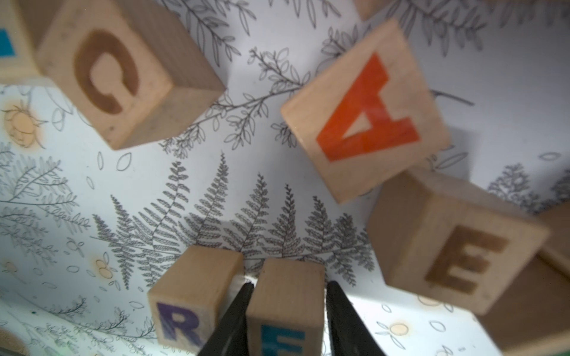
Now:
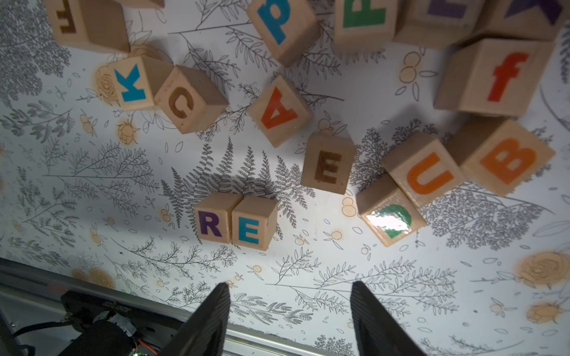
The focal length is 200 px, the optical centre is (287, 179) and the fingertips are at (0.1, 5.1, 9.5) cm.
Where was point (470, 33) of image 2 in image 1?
out of view
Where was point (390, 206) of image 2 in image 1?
out of view
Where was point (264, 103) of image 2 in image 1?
[334, 96]
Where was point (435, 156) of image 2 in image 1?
out of view
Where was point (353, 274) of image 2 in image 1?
out of view
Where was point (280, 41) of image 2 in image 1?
out of view
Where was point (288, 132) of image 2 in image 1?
[380, 175]
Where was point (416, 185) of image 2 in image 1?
out of view
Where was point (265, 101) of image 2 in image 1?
[336, 90]
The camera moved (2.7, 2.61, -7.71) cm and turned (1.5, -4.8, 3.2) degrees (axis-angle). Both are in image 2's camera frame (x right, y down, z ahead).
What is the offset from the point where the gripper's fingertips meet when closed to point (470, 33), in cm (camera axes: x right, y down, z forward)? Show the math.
Match in image 1: out of view, so can't triangulate
Depth by eye ≈ 9.3 cm
Right of the camera ≈ 8.5 cm
Down from the camera ≈ -6.3 cm
From the fingertips = (right, down, depth) − fingertips = (8.5, -6.3, 9.3) − (0.1, 5.1, 9.5) = (8.4, -11.4, -0.2) cm
Would closing now pinch that exact spot? no
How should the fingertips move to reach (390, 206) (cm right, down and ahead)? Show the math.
Match in image 1: out of view, so can't triangulate
Depth by eye ≈ 12.5 cm
Right of the camera = (x − centre x) × depth / focal length = (390 − 287) × 12.5 / 200 = 6.4 cm
Down from the camera = (y − centre y) × depth / focal length = (206 − 179) × 12.5 / 200 = 1.7 cm
From the fingertips = (right, down, depth) − fingertips = (6.4, 1.7, 12.5) − (0.1, 5.1, 9.5) = (6.3, -3.4, 3.0) cm
Would closing now pinch that exact spot? no
